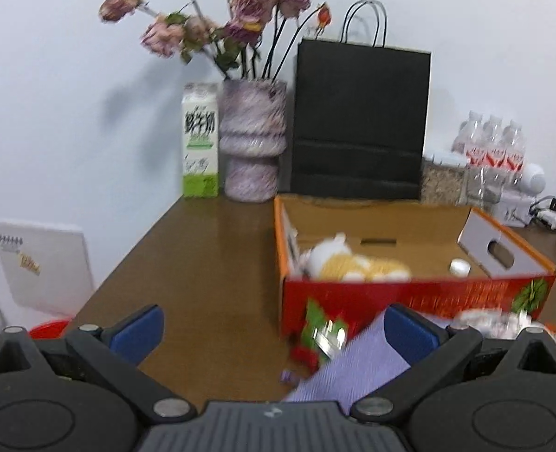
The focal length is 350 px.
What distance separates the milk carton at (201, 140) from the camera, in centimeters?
Around 67.1 centimeters
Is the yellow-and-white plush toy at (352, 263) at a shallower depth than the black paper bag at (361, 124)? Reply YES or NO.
YES
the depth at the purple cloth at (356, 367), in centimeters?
Around 23.0 centimeters
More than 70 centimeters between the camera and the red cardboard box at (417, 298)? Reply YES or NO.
NO
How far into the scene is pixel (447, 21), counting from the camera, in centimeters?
Around 62.2 centimeters
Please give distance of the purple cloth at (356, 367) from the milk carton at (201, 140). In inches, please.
Around 22.1 inches
